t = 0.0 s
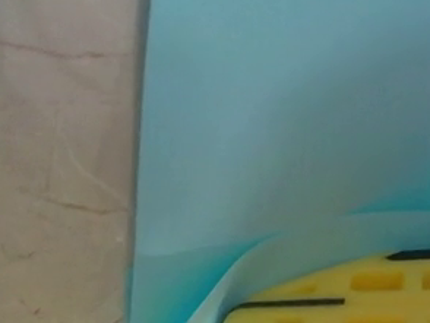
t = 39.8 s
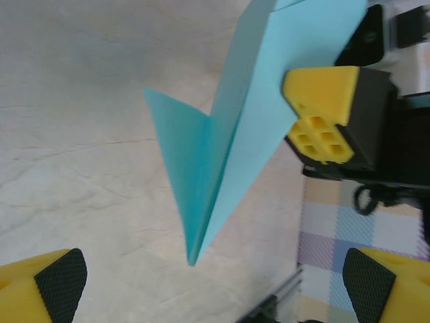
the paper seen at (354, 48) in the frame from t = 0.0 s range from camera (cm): 10.4
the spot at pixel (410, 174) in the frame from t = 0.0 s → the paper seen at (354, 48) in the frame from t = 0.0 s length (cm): 3.8
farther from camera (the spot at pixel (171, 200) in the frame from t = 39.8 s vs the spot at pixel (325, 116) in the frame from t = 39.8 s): spot at pixel (171, 200) in the frame from t = 39.8 s
